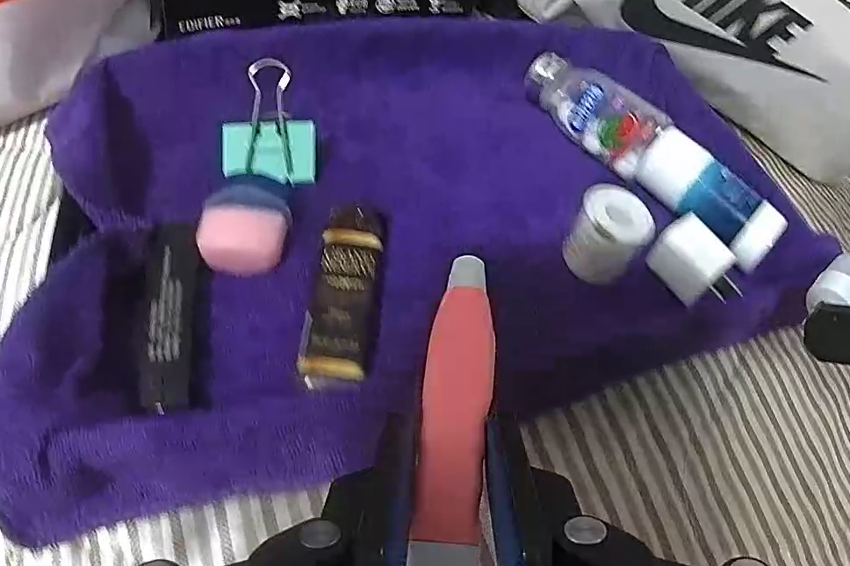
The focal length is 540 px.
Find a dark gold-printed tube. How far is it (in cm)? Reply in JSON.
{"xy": [344, 311], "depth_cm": 18.4}
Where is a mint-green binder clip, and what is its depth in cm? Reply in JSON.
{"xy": [270, 148], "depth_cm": 21.9}
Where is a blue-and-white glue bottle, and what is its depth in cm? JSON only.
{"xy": [711, 201], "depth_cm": 23.0}
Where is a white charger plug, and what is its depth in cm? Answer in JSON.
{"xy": [694, 258], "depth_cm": 21.0}
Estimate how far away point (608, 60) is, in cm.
30.7
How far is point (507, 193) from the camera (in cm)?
24.5
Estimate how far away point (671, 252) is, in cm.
21.5
